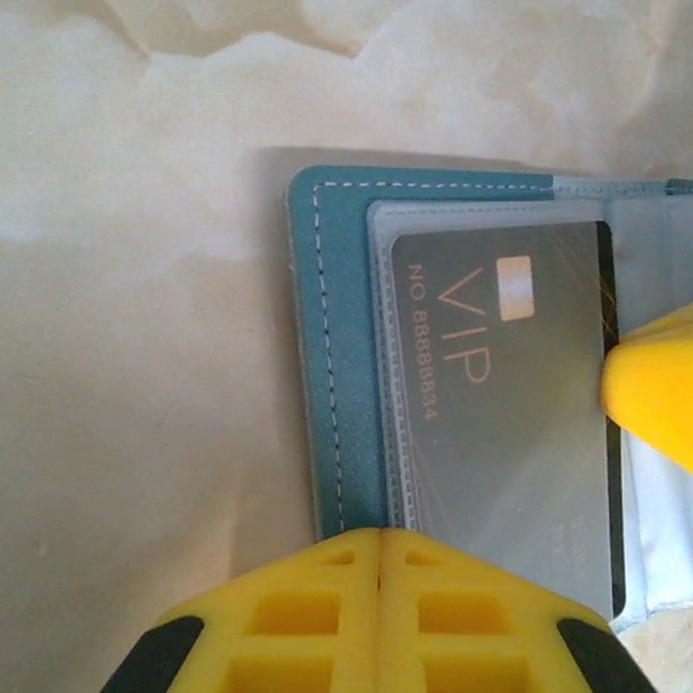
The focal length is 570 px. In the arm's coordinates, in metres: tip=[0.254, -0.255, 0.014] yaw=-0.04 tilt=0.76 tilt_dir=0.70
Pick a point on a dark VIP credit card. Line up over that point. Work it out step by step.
Dark VIP credit card: pixel (507, 323)
Spot straight below the gripper: (366, 552)
Error right in the picture ≈ 0.022 m
Error up in the picture ≈ 0.040 m
Picture right, in the arm's axes = (cos(yaw), sin(yaw)) = (cos(-0.04), sin(-0.04)) = (0.999, -0.040)
Picture up, in the arm's axes = (-sin(yaw), cos(yaw)) = (0.040, 0.999)
Move = error right * picture right + error up * picture up = 0.022 * (0.999, -0.040) + 0.040 * (0.040, 0.999) = (0.024, 0.039) m
Goal = tip + move = (0.254, -0.255) + (0.024, 0.039) = (0.278, -0.216) m
Distance to move = sqrt(0.024^2 + 0.039^2) = 0.046 m
Lined up before the move (within 0.02 m)? 0.046 >= 0.02, so no
